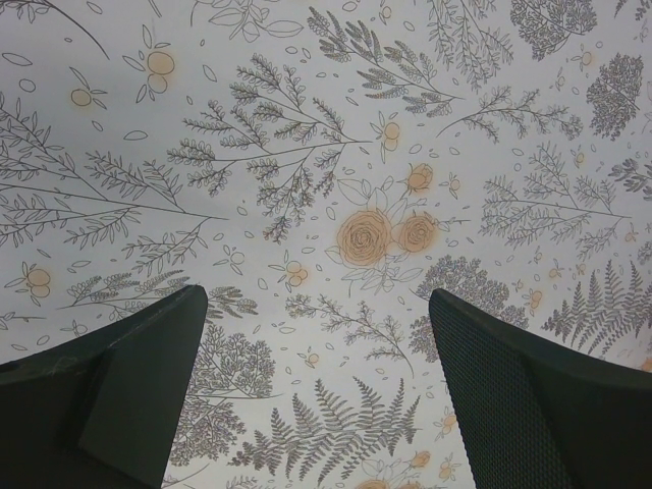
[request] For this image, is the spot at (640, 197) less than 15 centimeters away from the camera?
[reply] no
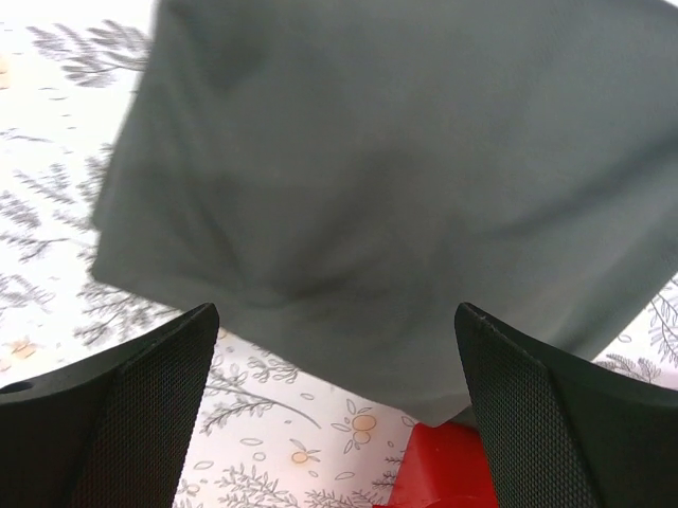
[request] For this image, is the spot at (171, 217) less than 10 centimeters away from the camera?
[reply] no
